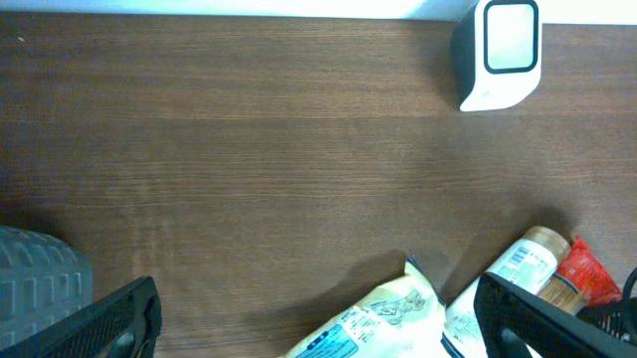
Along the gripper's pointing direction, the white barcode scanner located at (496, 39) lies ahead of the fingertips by 35.7 cm.
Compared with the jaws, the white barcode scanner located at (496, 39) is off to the right.
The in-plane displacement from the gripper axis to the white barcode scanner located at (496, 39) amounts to 21.4 cm to the right and 5.5 cm up.
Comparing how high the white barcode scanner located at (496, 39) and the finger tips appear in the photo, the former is higher.
